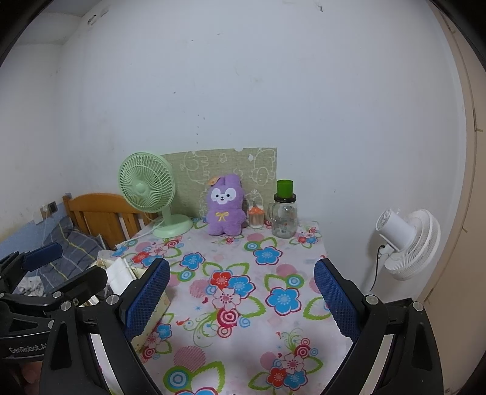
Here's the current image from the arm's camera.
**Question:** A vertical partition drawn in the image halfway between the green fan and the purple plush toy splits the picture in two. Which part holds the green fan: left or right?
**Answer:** left

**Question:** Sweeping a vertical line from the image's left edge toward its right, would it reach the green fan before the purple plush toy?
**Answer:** yes

